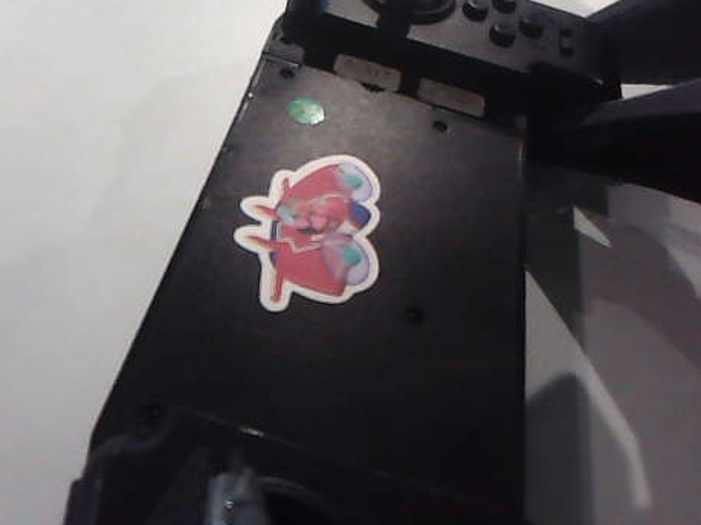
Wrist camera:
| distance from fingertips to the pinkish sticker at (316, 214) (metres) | 0.078 |
